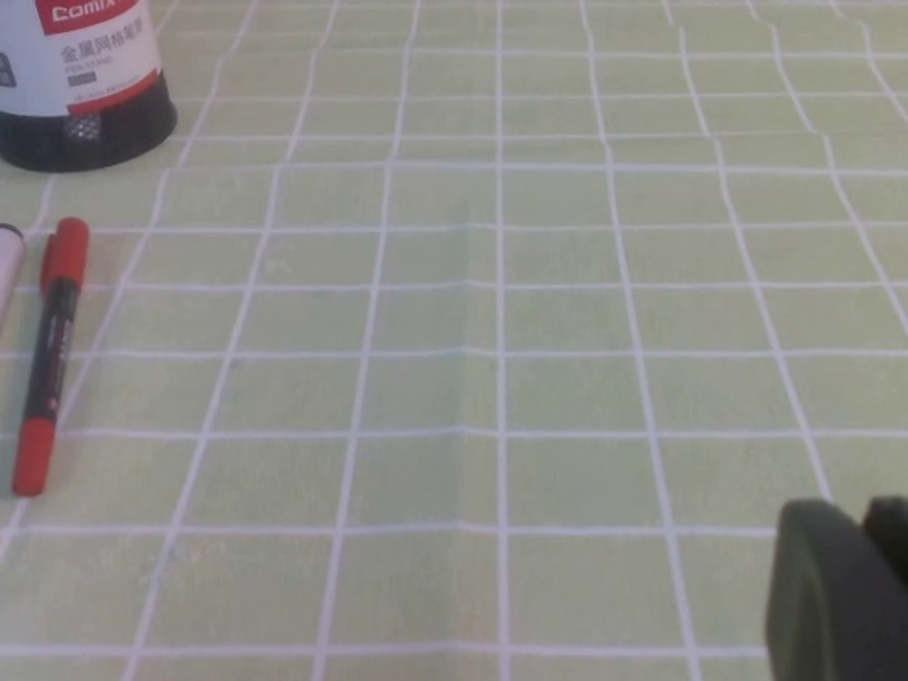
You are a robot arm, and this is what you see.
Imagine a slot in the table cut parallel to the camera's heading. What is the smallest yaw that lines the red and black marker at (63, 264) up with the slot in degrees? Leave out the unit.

8

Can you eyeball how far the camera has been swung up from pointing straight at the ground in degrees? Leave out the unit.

50

